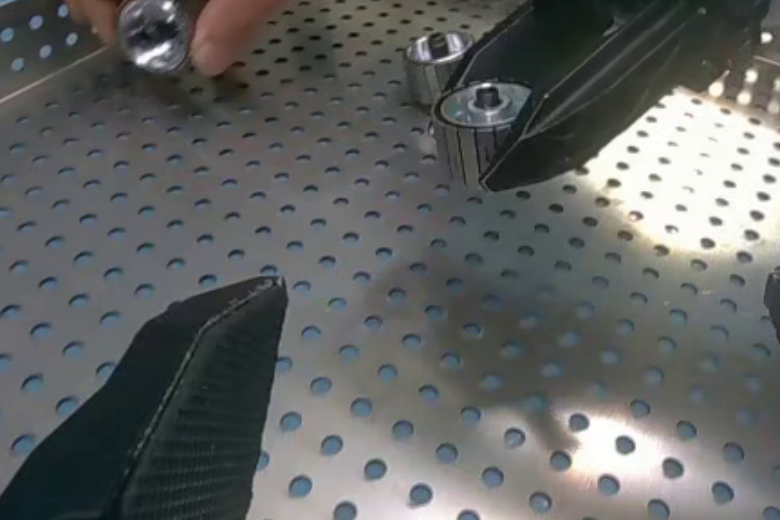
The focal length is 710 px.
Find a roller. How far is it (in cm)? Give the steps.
Pixel: (156, 27)
Endpoints: (118, 20), (192, 34)
Size in pixels = √((192 - 118)² + (34 - 20)²) = 75 px
Actual size ≈ 3.1 cm
Distance = focal length · actual size / size in pixels = 710 · 3.1 / 75 = 29.3 cm
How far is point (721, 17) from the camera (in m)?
0.184
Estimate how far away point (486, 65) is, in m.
0.223
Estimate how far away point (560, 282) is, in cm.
25.3
